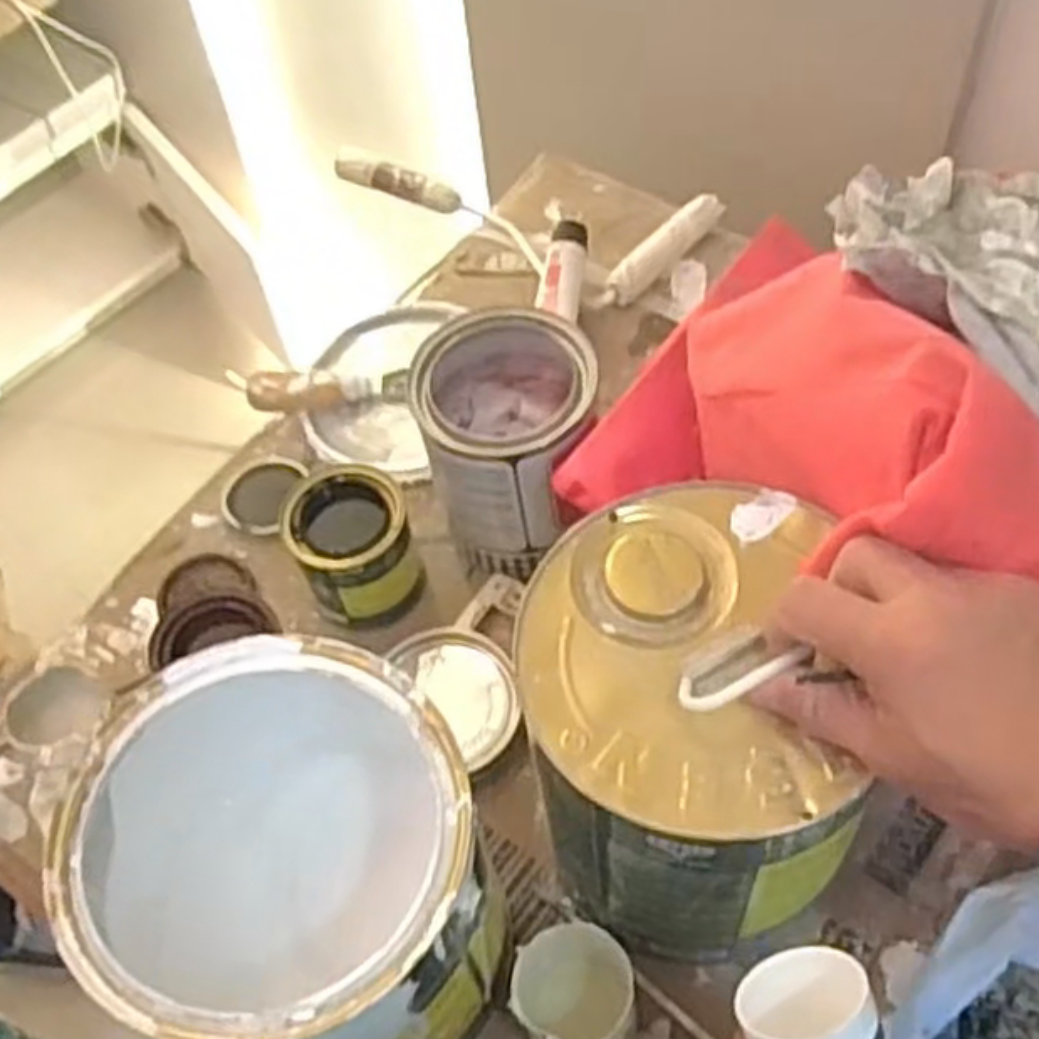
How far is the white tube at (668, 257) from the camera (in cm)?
84.0
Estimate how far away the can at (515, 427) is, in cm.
69.9
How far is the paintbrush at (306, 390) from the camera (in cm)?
80.0
